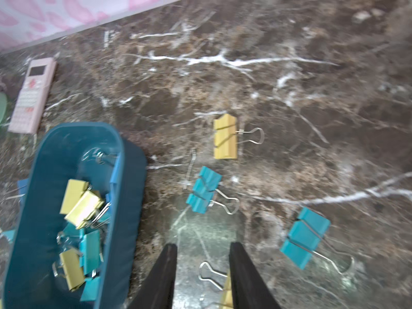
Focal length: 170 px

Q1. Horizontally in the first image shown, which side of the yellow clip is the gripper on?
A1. right

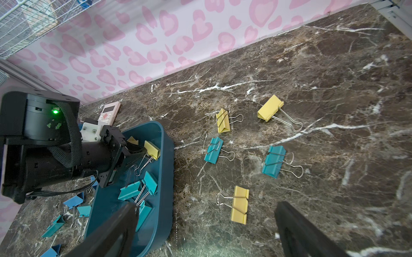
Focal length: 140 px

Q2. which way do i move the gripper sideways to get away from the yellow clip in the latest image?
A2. left

